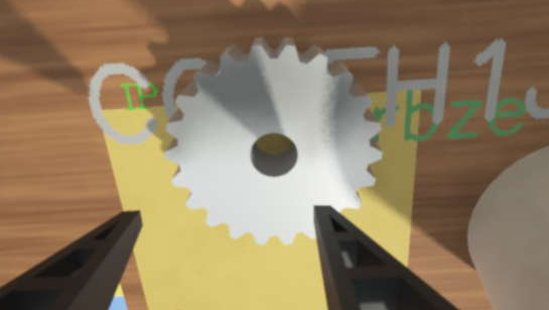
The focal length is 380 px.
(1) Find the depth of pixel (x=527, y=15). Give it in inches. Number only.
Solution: 3.9
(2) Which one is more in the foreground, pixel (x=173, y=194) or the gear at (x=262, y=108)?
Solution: gear at (x=262, y=108)
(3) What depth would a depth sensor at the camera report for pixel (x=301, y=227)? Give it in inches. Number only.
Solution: 4.3
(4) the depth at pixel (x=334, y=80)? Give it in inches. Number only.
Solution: 3.6
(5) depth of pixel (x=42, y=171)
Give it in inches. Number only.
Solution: 4.7
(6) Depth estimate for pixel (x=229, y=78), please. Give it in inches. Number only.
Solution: 3.6
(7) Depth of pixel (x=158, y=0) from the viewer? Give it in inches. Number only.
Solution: 3.9
